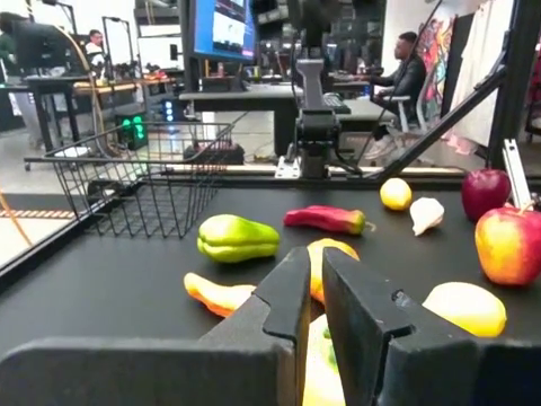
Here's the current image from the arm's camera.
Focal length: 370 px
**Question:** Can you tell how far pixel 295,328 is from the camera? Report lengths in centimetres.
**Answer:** It's about 6 cm away.

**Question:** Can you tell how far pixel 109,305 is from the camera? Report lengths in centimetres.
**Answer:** It's about 39 cm away.

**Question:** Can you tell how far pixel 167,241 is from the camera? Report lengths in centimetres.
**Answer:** It's about 53 cm away.

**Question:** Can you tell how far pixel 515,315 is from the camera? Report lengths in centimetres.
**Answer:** It's about 36 cm away.

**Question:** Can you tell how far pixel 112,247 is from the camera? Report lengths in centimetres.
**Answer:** It's about 52 cm away.

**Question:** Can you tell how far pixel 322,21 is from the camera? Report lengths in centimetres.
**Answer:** It's about 51 cm away.

